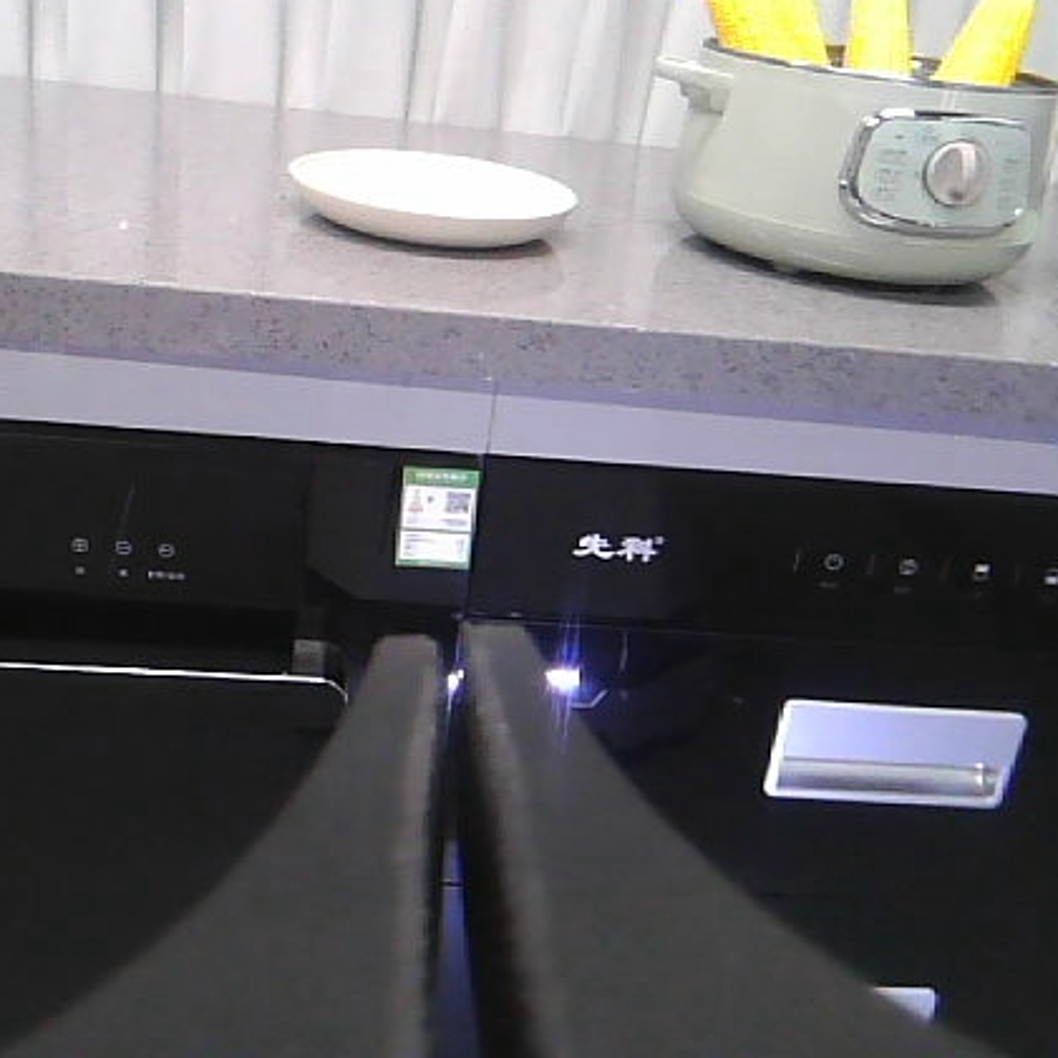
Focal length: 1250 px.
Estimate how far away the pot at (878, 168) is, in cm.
76.8
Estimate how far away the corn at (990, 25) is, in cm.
83.3
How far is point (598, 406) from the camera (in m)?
0.690
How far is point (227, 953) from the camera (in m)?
0.067
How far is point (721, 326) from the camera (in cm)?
68.7
